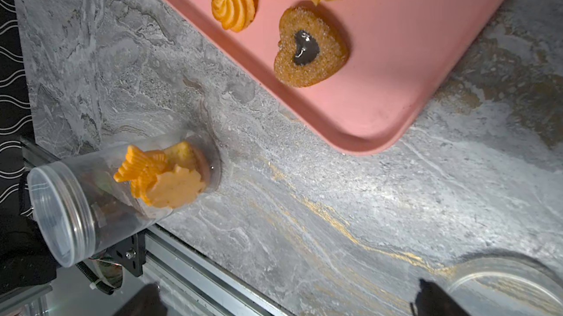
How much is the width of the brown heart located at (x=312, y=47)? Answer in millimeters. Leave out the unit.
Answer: 48
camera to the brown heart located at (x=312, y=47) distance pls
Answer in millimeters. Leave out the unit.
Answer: 183
